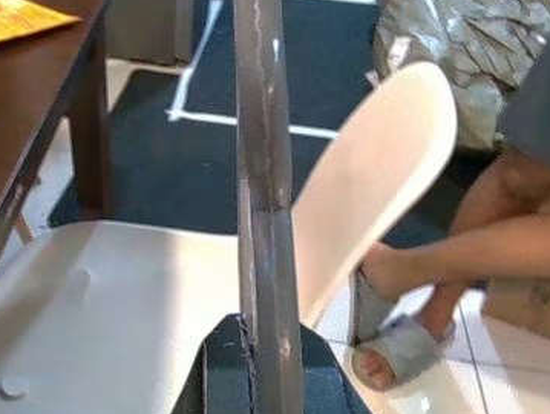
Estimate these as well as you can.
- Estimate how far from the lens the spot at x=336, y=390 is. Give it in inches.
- I'd say 3.2 in.
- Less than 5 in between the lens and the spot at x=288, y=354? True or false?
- true
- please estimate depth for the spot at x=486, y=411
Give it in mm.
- Approximately 1150 mm.
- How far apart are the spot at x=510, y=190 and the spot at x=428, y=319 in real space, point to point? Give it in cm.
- Roughly 31.4 cm in a straight line.
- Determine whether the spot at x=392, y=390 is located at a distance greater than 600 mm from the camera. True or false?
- true
